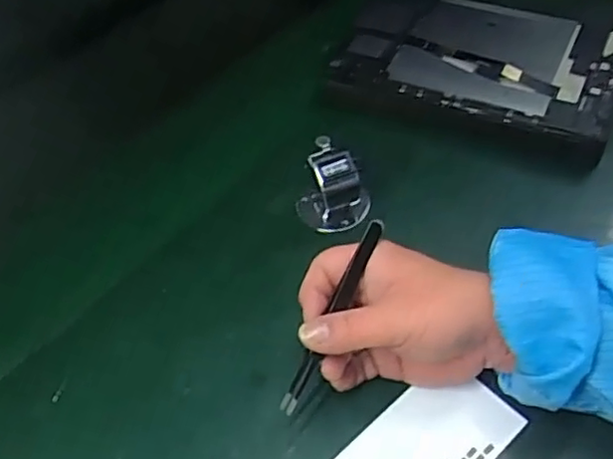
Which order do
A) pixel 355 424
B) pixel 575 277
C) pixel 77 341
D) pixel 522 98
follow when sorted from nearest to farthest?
pixel 575 277
pixel 355 424
pixel 77 341
pixel 522 98

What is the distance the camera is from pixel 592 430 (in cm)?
36.7

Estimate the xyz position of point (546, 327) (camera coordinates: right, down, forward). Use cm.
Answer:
(12.5, 5.1, 33.5)

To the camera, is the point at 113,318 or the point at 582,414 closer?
the point at 582,414

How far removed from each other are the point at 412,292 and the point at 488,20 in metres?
0.329

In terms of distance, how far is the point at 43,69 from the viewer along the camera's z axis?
68.6cm

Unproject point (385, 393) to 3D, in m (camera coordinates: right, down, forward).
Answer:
(0.049, 0.101, 0.400)

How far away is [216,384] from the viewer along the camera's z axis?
41.9cm

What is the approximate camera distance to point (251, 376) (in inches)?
16.50

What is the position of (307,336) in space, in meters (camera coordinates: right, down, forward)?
(0.001, 0.058, 0.358)

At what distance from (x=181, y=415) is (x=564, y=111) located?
14.03 inches

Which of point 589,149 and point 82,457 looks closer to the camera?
point 82,457

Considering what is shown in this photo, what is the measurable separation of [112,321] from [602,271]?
328 mm

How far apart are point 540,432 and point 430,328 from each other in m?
0.093

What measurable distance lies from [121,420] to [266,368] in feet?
0.307

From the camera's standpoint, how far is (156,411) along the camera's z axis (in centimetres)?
41.1

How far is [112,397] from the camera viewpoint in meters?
0.419

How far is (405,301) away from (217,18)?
730 millimetres

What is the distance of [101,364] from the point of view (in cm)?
44.0

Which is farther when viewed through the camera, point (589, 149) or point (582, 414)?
point (589, 149)

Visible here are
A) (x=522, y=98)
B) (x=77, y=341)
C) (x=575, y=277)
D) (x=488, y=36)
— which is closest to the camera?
(x=575, y=277)

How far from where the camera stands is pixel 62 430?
402 millimetres

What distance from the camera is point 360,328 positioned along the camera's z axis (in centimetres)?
35.6
